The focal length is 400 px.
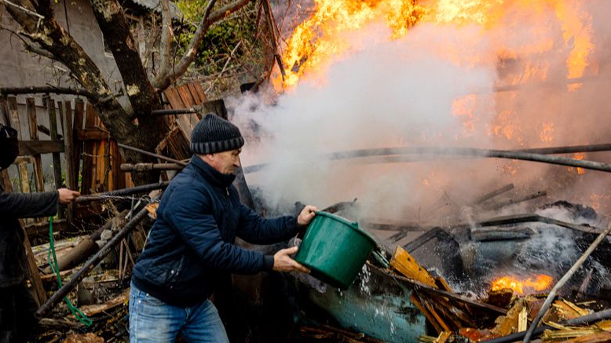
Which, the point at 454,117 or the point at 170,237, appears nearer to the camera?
the point at 170,237

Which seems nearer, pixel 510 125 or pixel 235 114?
pixel 235 114

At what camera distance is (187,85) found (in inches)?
213

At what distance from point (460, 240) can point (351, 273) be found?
130 inches

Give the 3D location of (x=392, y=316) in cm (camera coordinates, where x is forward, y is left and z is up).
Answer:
(400, -87, -147)

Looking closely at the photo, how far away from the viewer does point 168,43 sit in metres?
5.27

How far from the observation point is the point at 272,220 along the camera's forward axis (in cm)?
315

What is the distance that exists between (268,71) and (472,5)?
4367 mm

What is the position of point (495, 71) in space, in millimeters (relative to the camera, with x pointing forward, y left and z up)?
(8599, -4038, 2114)

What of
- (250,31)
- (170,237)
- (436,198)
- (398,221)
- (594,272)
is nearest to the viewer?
(170,237)

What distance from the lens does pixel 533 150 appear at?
18.5 ft

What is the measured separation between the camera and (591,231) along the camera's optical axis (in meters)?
4.99

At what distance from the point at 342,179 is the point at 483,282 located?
2.68m

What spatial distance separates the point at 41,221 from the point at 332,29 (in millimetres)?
6961

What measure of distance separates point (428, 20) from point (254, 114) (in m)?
4.40

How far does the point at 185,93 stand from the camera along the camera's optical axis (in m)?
5.32

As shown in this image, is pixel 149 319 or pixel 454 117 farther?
pixel 454 117

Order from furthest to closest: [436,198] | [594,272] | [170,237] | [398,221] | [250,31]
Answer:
[250,31] → [436,198] → [398,221] → [594,272] → [170,237]

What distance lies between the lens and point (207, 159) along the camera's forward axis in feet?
8.83

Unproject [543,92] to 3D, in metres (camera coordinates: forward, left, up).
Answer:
(8.49, -4.98, 1.66)

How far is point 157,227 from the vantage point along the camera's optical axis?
8.63ft

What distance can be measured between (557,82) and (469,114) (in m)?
1.92

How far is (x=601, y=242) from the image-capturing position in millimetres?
4812
